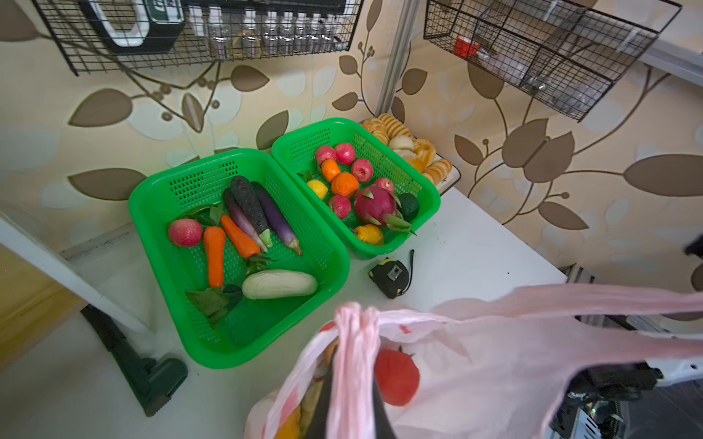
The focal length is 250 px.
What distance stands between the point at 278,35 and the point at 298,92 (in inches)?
11.18

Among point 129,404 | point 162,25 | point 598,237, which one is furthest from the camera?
point 598,237

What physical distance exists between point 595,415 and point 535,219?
422mm

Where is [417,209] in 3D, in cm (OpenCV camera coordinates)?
(16.0, -2.2, 58.7)

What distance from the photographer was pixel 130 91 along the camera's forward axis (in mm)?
390

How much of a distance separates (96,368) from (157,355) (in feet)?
0.253

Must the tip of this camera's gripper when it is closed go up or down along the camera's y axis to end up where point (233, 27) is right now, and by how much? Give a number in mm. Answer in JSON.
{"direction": "up", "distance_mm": 269}

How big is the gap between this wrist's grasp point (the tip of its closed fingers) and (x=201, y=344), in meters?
0.322

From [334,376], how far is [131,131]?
0.547m

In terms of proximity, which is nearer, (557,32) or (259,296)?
(259,296)

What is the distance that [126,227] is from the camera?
19.58 inches

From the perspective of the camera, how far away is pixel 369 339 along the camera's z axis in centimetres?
8.7

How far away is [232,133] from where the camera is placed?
1.834ft

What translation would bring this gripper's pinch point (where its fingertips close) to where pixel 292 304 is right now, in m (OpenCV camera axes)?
(-0.109, 0.099, 0.364)

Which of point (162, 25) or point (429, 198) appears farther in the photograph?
point (429, 198)

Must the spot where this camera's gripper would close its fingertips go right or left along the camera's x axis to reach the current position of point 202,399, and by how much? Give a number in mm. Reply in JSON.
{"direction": "left", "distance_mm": 220}

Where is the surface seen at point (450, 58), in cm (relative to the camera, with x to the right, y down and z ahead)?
(27.5, -41.4, 67.3)

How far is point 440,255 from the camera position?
592 mm

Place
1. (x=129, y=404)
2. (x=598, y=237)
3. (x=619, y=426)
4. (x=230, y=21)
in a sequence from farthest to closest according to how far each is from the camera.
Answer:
(x=598, y=237), (x=619, y=426), (x=129, y=404), (x=230, y=21)

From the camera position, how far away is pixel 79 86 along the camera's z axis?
0.350 meters

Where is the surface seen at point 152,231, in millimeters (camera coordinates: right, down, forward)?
(-330, 18, 406)

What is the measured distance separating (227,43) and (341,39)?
185 mm

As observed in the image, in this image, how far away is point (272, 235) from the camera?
1.758 ft

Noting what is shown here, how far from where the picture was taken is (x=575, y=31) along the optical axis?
1.519ft

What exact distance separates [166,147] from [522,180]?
2.807 feet

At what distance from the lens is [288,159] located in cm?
61.7

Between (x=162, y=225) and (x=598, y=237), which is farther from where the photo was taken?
(x=598, y=237)
